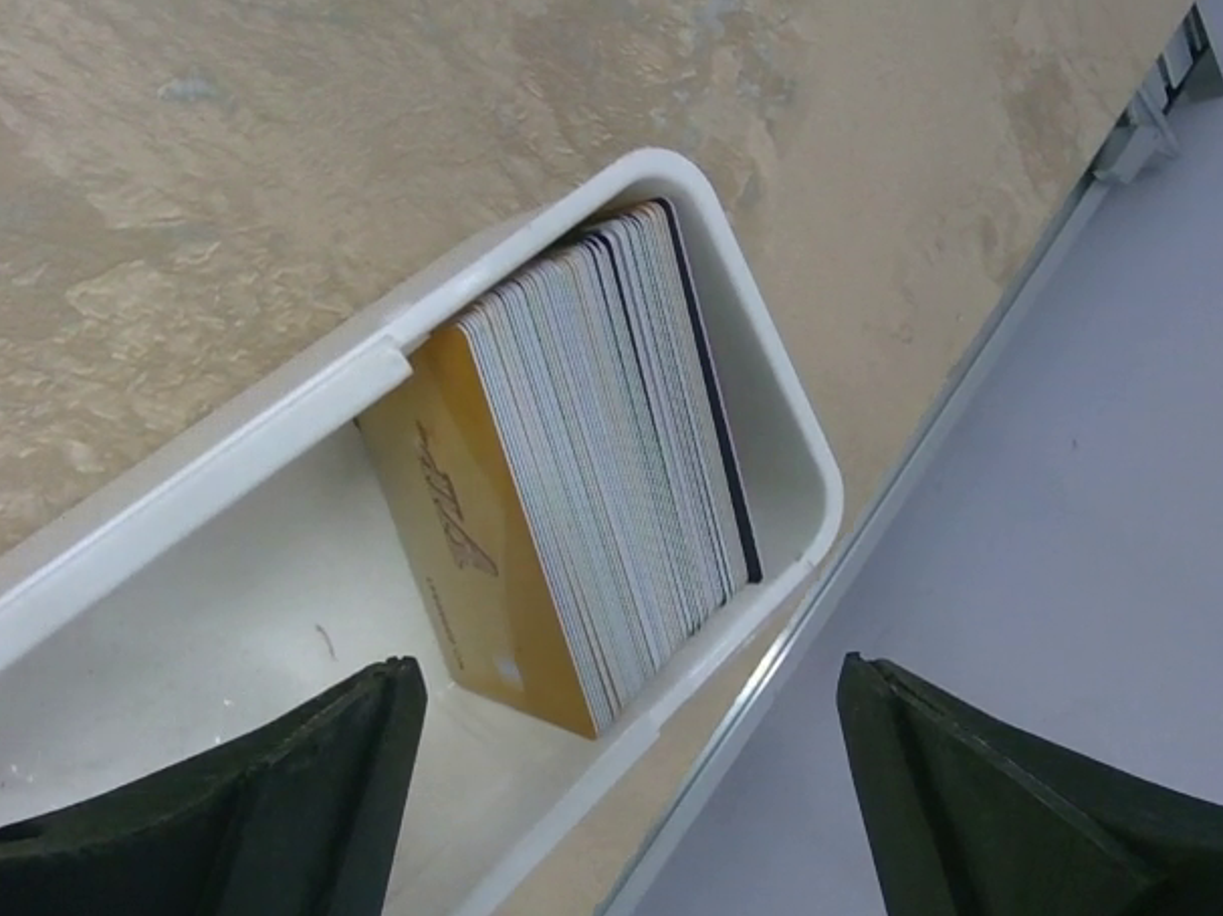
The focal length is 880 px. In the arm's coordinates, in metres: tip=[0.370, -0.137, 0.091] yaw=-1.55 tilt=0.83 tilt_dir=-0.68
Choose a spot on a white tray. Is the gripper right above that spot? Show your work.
White tray: pixel (158, 517)
Where the gripper would land: (527, 640)
Offset right in the picture ~ -0.065 m
Offset up in the picture ~ 0.034 m
Picture right, in the arm's axes = (cos(yaw), sin(yaw)) = (cos(-1.55), sin(-1.55)) = (0.021, -1.000)
Picture up, in the arm's axes = (-sin(yaw), cos(yaw)) = (1.000, 0.021)
Move = offset right * picture right + offset up * picture up = -0.065 * (0.021, -1.000) + 0.034 * (1.000, 0.021) = (0.033, 0.066) m
Target = tip + move = (0.370, -0.137) + (0.033, 0.066) = (0.403, -0.071) m
Length of the move = sqrt(0.033**2 + 0.066**2) = 0.074 m
Lined up (within 0.02 m)? 0.074 >= 0.02, so no
